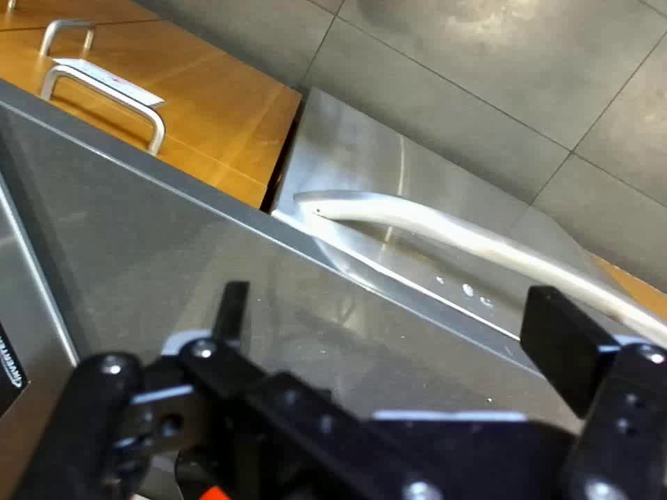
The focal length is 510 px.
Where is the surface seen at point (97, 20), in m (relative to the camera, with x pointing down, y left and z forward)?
(-0.328, 0.336, 0.706)

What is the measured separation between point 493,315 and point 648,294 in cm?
87.6

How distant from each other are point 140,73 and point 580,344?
596 mm

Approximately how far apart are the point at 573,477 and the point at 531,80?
1142 millimetres

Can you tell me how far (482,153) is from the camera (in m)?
1.158

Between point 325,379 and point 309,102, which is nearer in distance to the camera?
point 325,379

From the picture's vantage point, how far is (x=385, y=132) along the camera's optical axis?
3.193 feet

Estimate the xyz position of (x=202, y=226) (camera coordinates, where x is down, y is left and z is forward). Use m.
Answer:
(-0.016, 0.090, 0.343)

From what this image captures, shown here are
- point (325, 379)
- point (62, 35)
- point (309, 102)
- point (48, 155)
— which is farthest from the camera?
point (309, 102)

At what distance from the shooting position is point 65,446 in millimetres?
81

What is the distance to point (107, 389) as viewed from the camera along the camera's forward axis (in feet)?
0.313

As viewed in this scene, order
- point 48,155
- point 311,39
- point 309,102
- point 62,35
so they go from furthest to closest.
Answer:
point 311,39, point 309,102, point 62,35, point 48,155

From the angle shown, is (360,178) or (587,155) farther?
(587,155)

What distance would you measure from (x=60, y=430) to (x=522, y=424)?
0.084 m

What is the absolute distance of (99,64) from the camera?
55.4 cm

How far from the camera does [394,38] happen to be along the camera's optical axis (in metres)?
1.068

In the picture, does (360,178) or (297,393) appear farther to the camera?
(360,178)

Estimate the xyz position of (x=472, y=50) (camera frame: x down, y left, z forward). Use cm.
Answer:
(-41.0, -28.4, 107.0)

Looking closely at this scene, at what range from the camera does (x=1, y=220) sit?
31.3 centimetres

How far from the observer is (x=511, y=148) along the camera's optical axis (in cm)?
115.0

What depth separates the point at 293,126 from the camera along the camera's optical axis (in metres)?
0.803

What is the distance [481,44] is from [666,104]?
39.3 centimetres

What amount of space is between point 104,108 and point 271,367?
0.268 m
